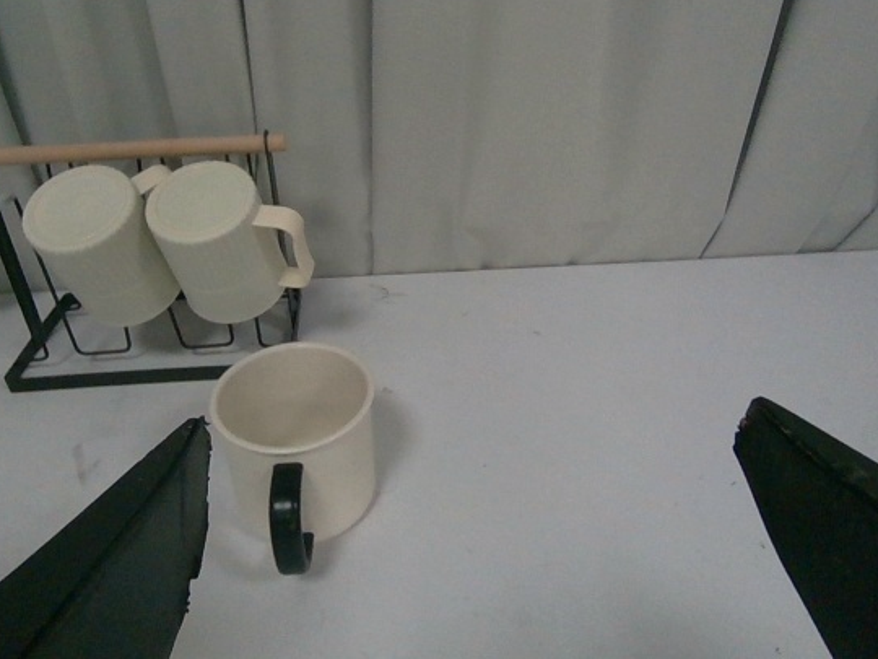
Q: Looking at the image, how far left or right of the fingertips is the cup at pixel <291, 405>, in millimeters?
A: 79 mm left
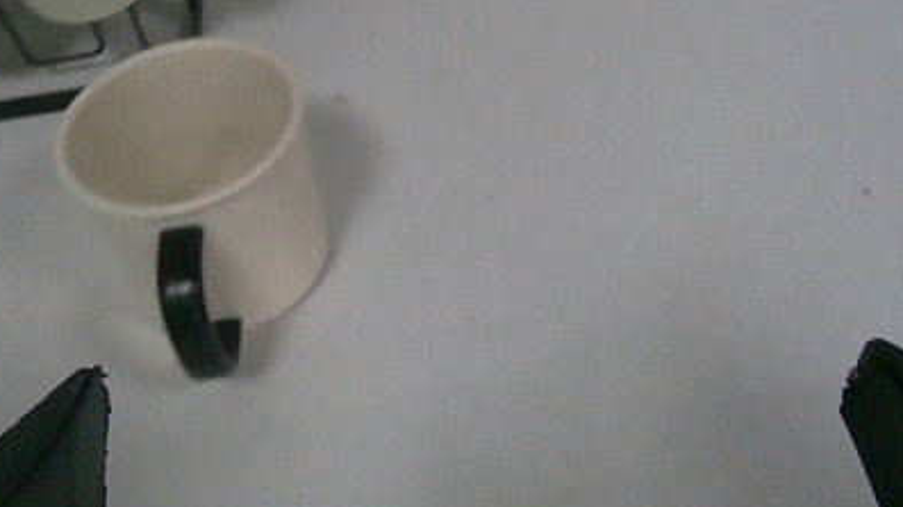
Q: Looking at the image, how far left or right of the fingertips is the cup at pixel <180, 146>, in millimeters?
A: 92 mm left
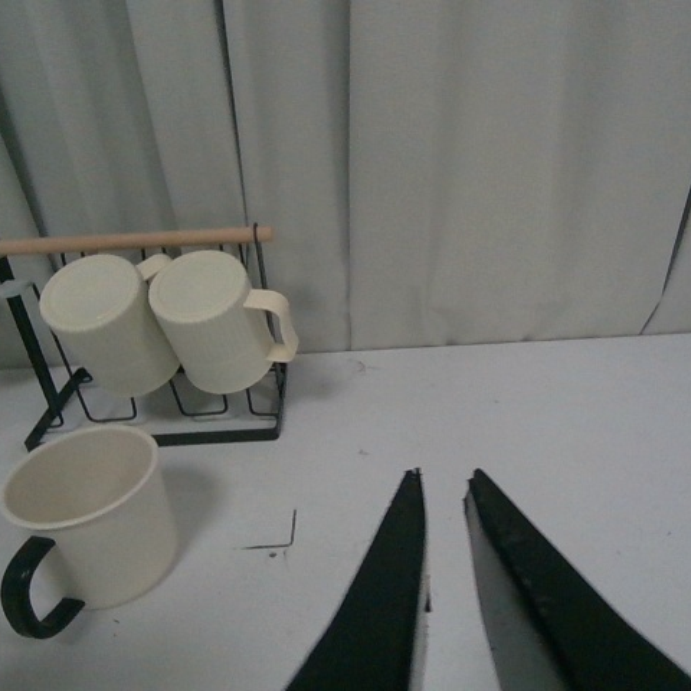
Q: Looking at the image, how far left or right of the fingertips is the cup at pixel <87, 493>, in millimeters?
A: 216 mm left
